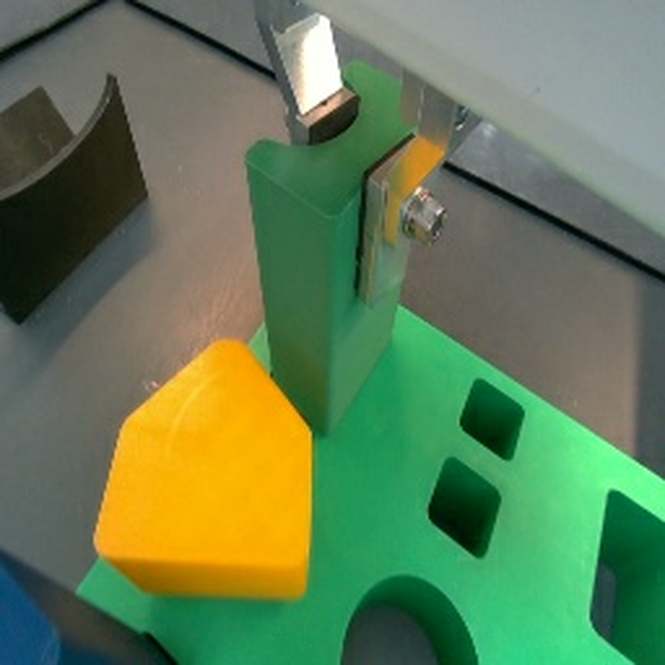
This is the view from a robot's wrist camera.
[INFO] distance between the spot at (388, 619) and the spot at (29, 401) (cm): 22.7
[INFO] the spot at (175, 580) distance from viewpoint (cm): 13.0
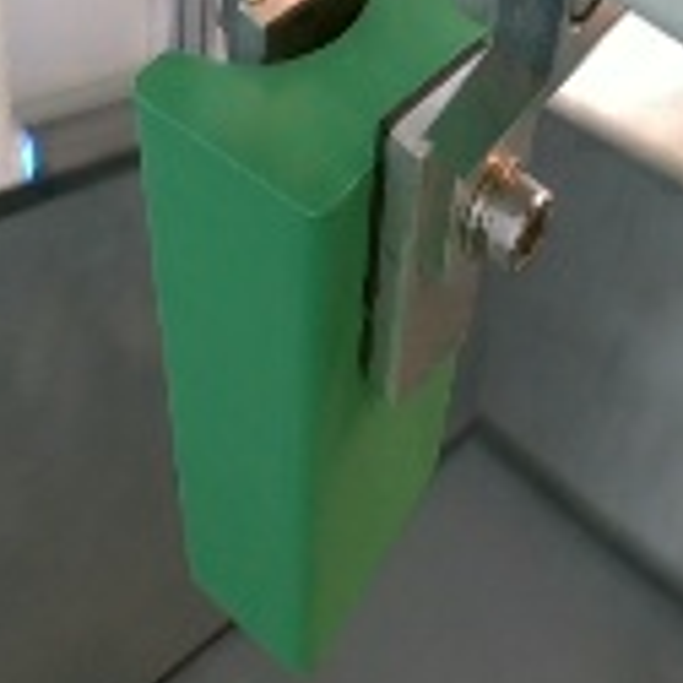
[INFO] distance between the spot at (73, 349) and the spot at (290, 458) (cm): 34.2
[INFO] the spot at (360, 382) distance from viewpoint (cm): 14.5
